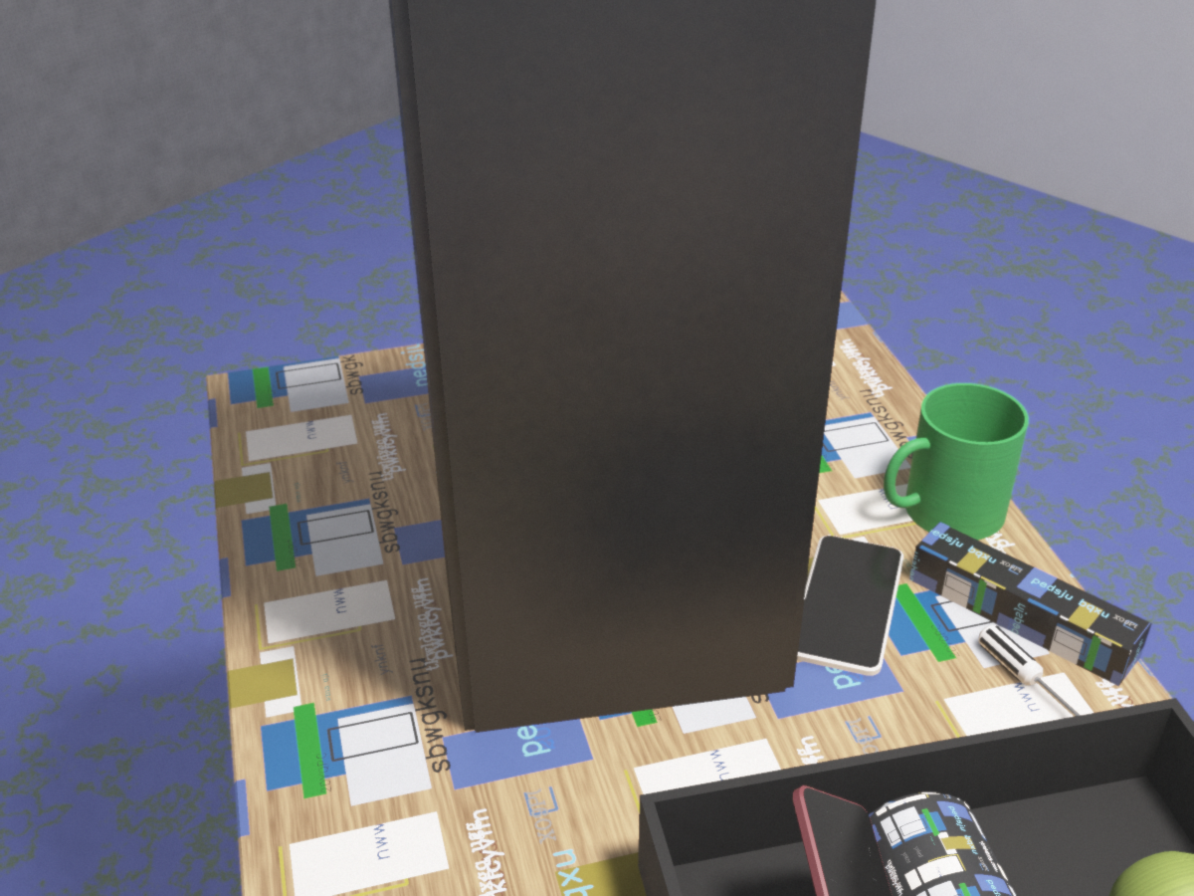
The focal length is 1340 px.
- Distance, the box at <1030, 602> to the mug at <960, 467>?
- Just about 13.1 centimeters.
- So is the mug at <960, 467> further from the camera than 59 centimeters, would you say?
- yes
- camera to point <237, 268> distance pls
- 337.1 centimeters, roughly.
